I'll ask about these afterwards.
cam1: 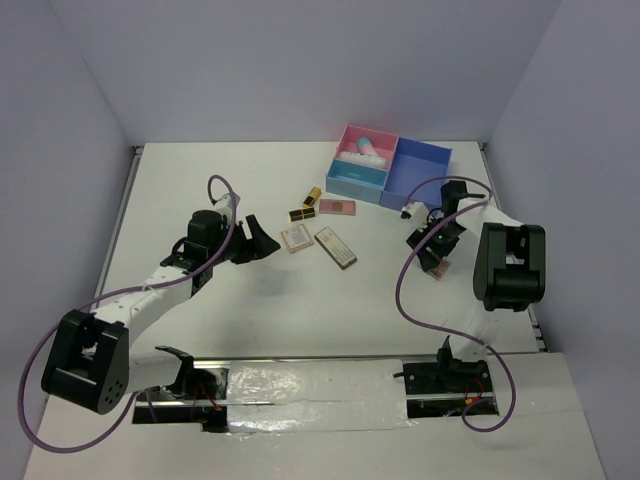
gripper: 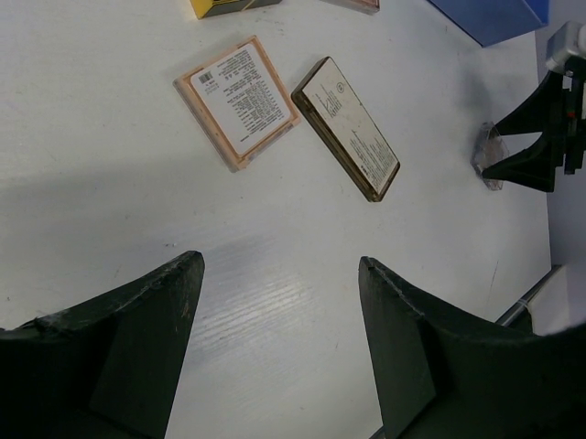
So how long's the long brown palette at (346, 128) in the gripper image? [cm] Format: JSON {"value_cm": 12.9}
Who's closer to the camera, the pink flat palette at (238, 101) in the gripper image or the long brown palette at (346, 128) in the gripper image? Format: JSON {"value": "pink flat palette"}
